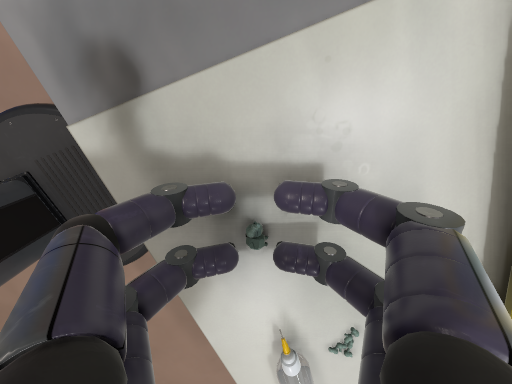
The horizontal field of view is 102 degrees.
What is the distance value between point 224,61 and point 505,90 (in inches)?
6.82

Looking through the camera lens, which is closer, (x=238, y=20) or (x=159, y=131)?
(x=238, y=20)

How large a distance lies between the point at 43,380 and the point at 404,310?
0.068 m

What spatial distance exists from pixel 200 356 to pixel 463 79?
1805 millimetres

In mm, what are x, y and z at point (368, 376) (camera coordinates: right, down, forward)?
(39, 64, 72)

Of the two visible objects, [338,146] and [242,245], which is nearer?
[338,146]

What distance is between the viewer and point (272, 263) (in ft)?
0.585

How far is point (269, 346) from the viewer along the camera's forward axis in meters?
0.220

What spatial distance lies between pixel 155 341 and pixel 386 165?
1.716 meters

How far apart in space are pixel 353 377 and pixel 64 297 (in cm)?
31.4

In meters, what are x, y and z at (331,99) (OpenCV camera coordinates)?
(0.047, -0.058, 0.130)

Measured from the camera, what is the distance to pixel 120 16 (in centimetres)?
11.5

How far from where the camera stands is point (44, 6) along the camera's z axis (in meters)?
0.114

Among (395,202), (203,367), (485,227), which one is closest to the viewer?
(395,202)

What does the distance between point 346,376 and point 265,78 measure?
1.049 feet

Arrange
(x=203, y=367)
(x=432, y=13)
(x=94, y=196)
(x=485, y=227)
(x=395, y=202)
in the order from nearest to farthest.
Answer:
(x=395, y=202), (x=432, y=13), (x=485, y=227), (x=94, y=196), (x=203, y=367)

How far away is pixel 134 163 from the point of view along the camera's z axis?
0.476ft

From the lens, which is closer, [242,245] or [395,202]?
[395,202]

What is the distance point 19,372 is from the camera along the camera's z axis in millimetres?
34

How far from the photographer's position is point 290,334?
21.3 cm

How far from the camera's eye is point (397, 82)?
0.415 ft

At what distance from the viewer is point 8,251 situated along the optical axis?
55.0 cm

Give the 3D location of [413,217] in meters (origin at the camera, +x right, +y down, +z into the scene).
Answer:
(0.058, 0.009, 0.077)
